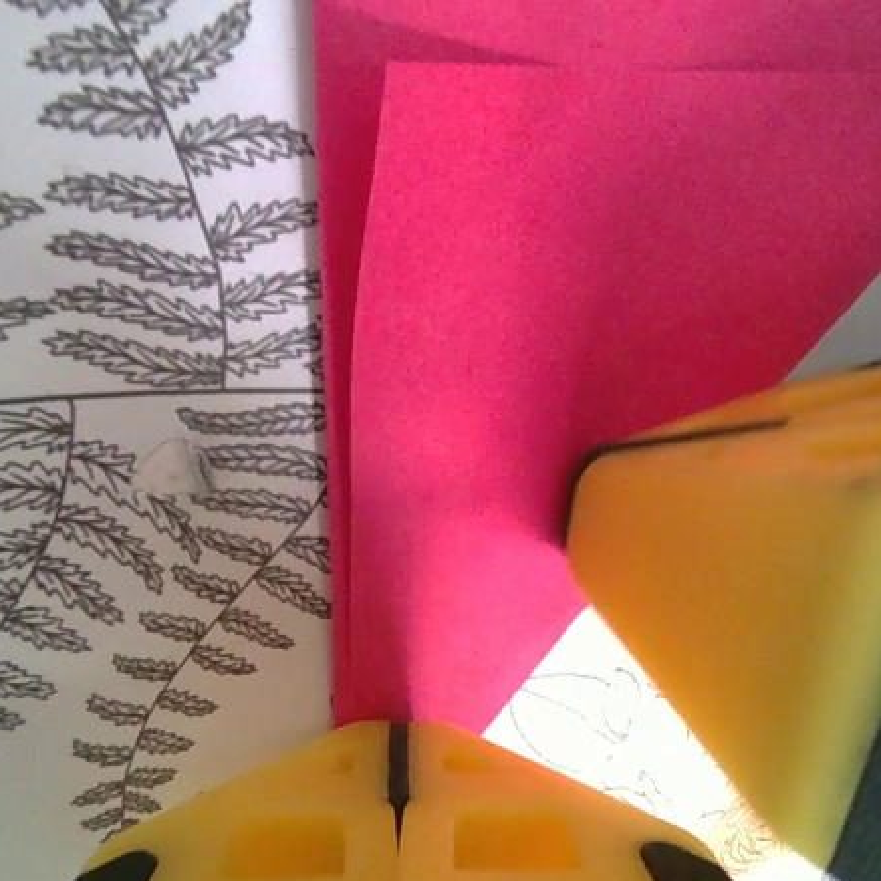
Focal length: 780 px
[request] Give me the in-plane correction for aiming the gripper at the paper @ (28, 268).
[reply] Left 3 centimetres / up 6 centimetres.
